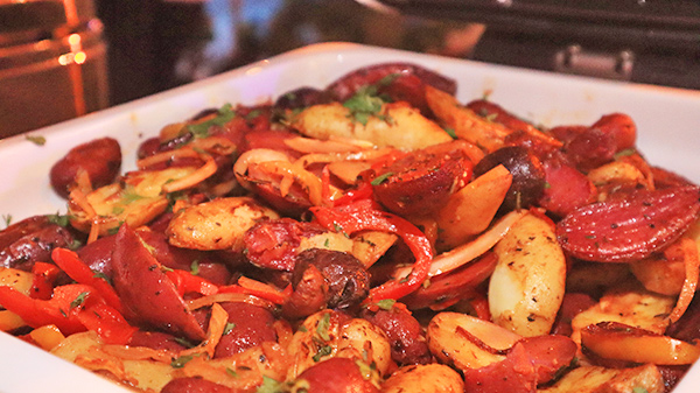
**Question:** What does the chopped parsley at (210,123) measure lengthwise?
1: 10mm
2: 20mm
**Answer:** 2

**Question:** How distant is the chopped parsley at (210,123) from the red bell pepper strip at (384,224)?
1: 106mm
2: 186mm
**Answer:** 1

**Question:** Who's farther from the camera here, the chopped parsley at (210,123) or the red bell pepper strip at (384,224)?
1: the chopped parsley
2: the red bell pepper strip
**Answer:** 1

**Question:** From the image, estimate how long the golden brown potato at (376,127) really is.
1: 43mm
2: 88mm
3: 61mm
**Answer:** 3

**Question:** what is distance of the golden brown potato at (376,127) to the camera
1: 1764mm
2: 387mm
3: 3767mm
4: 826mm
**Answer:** 2

